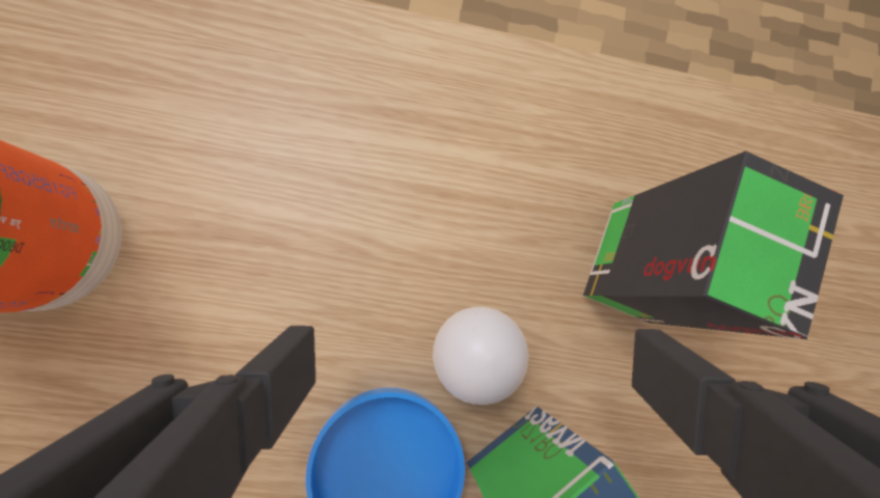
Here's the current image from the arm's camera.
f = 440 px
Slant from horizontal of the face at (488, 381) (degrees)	23
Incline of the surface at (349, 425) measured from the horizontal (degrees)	0
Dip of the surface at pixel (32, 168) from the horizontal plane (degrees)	90
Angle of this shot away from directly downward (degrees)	10
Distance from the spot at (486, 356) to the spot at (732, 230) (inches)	3.9
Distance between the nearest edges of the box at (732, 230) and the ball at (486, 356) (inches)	1.7
